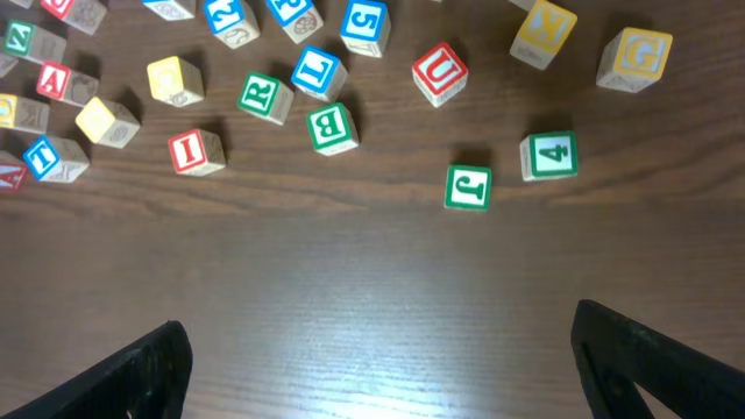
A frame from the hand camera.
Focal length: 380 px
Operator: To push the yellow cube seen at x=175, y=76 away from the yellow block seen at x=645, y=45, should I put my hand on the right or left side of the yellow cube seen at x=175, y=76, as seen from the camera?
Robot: right
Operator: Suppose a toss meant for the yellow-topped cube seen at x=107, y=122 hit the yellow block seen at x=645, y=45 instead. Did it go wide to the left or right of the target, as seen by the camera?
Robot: right
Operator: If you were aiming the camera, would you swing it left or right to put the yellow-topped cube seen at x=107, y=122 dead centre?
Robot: left
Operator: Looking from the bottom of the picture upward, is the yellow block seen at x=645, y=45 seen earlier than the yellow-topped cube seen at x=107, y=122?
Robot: no
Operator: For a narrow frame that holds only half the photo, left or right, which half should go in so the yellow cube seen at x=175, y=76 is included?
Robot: left
